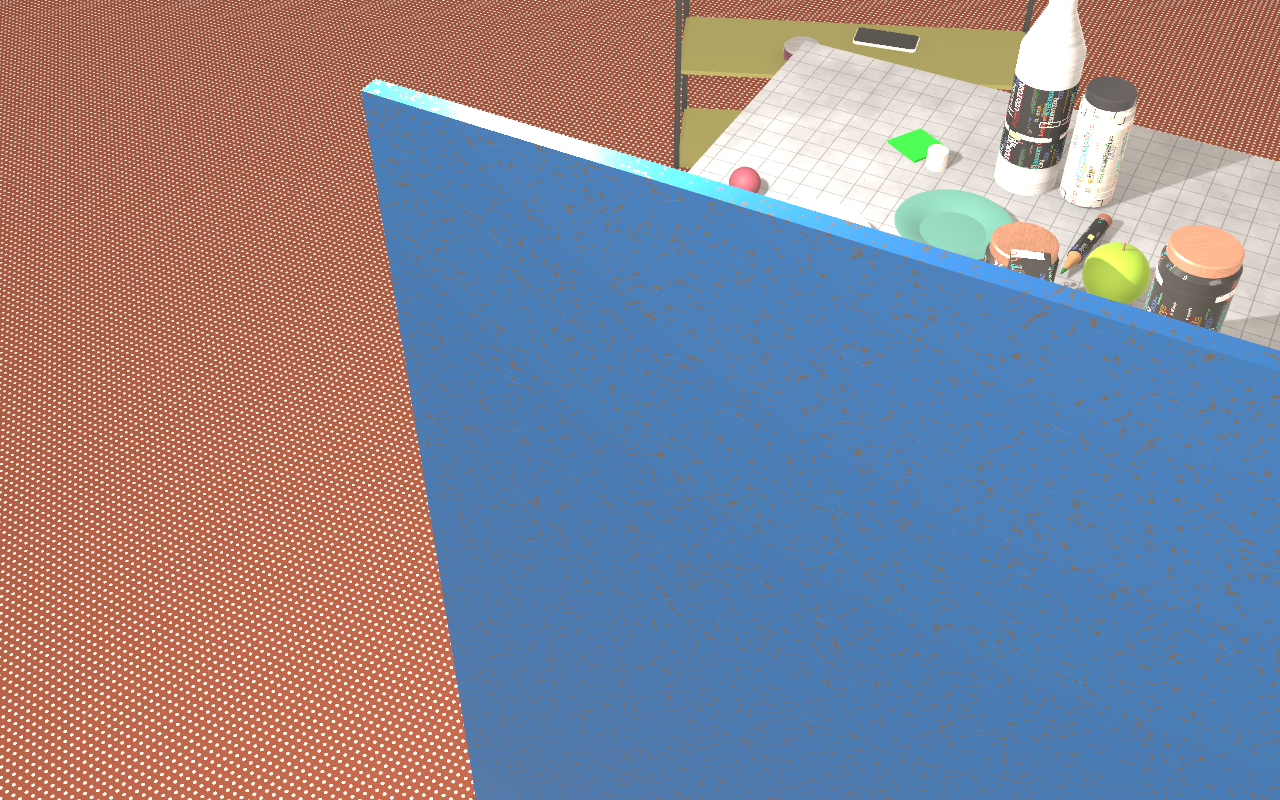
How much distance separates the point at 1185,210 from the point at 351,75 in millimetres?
2512

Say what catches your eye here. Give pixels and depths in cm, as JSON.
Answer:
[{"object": "cap", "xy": [937, 158], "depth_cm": 177.8}, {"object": "ball", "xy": [745, 179], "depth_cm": 172.3}]

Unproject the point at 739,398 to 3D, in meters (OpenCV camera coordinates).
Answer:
(0.081, -0.001, 1.145)

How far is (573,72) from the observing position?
12.144 feet

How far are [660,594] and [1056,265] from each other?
21.62 inches

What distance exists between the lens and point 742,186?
172.5 centimetres

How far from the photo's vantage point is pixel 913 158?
5.934 feet

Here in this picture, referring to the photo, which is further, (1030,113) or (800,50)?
(800,50)

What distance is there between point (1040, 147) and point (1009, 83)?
1.541 meters

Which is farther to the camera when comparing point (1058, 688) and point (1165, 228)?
point (1165, 228)

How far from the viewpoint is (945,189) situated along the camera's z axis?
1738 millimetres

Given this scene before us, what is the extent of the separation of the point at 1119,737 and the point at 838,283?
0.478 meters

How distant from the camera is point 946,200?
1.729 metres

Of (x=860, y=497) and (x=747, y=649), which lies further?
(x=747, y=649)

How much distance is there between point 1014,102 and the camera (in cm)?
169.1

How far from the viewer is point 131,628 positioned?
7.836ft

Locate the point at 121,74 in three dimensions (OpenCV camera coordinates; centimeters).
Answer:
(-137.2, -86.1, 370.5)

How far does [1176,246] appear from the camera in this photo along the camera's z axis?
4.710ft
